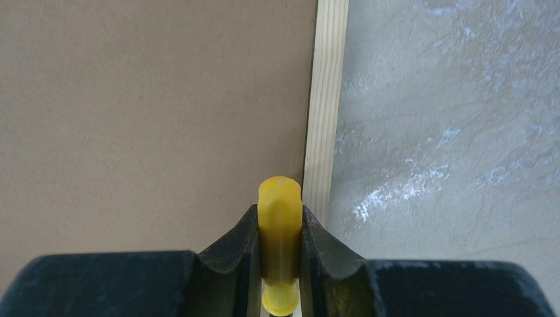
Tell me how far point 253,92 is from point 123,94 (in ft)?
0.261

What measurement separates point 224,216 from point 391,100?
0.398 feet

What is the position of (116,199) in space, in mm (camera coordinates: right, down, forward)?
(-109, 24, 183)

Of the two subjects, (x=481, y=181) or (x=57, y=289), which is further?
(x=481, y=181)

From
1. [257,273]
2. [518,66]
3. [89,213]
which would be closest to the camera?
[257,273]

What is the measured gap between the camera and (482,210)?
17.1 cm

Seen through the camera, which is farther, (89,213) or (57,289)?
(89,213)

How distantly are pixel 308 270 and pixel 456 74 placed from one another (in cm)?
14.3

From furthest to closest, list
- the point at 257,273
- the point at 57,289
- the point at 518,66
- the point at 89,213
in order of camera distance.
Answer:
the point at 89,213
the point at 518,66
the point at 257,273
the point at 57,289

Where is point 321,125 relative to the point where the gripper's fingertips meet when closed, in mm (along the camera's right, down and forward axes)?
(23, -47, 18)

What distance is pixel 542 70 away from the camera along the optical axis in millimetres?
153

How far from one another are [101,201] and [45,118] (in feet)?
0.204

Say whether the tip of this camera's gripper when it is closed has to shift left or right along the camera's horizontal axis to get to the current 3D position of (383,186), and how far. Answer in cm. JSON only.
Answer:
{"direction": "right", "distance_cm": 6.1}

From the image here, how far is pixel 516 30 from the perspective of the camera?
0.494ft

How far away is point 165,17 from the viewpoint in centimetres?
16.6

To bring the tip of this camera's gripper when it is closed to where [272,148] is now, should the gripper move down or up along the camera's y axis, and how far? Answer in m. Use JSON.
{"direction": "up", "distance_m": 0.034}

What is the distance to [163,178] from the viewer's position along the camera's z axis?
0.178 metres

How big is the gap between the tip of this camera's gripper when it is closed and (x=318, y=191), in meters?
0.033

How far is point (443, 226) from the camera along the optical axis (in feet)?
0.573

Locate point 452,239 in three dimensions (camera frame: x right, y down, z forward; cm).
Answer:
(10.3, 4.8, 17.6)

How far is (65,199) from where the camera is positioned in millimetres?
187

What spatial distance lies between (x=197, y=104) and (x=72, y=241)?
0.428ft

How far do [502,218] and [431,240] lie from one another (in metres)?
0.043

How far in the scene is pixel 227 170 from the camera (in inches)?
6.81

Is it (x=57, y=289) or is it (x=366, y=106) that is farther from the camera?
(x=366, y=106)

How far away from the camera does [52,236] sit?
7.62 inches

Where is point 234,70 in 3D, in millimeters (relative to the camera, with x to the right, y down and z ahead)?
(-29, -53, 164)
